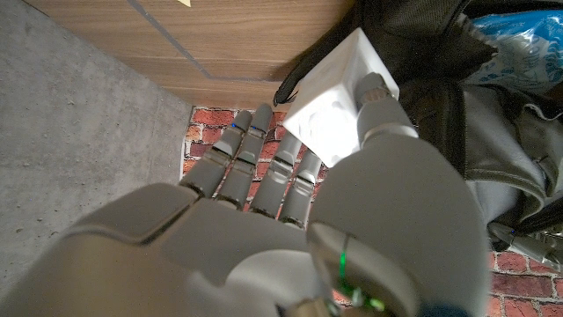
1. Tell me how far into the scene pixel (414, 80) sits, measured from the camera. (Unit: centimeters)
21.9 centimeters.
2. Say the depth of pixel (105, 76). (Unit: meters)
0.498 meters.
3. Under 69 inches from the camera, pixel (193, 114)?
Yes.
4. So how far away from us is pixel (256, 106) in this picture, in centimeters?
75.1 centimeters.
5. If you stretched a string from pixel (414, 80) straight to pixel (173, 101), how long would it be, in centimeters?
77.3 centimeters.
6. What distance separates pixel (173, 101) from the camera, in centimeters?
73.2 centimeters.
